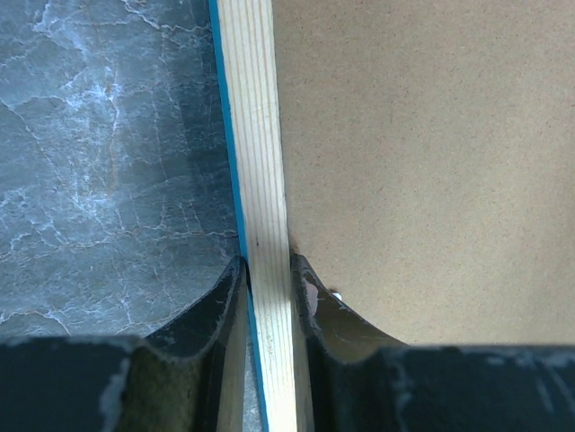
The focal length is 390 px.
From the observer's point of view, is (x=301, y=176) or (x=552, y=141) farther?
(x=552, y=141)

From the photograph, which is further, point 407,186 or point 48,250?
point 407,186

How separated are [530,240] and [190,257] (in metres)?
0.155

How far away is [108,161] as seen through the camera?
0.411 ft

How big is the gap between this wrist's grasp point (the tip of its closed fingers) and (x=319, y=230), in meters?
0.024

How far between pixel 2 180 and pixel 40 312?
5.2 centimetres

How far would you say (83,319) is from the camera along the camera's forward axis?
0.482ft

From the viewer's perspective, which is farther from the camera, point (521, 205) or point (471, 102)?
point (521, 205)

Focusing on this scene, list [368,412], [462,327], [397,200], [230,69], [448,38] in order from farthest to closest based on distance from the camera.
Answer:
[462,327], [397,200], [448,38], [230,69], [368,412]

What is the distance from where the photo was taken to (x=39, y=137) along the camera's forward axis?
0.117m

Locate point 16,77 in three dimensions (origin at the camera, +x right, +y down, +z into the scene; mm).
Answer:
(-78, -40, 109)

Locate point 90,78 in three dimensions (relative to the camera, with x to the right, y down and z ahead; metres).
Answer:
(-0.059, -0.041, 0.114)

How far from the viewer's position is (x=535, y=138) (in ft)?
0.534

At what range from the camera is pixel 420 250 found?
0.170 metres

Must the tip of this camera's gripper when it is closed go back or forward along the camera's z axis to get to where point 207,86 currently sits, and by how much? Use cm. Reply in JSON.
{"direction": "back", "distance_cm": 2.5}

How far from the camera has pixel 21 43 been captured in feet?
0.348

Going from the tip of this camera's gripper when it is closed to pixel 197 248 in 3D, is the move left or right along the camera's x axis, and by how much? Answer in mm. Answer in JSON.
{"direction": "left", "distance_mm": 28}

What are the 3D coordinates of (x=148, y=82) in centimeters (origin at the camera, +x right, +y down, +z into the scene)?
(-4.3, -4.1, 11.9)

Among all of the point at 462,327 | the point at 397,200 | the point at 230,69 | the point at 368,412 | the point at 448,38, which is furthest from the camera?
the point at 462,327

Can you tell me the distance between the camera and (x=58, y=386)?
0.101 ft

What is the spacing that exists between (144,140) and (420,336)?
0.501 ft

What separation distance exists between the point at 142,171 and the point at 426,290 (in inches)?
5.21

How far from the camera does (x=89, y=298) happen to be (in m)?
0.144

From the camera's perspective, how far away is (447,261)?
0.176 metres

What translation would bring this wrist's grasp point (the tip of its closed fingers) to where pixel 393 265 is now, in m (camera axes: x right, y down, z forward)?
(0.052, 0.002, 0.021)

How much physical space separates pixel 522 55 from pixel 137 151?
0.145 metres

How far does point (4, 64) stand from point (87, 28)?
25mm
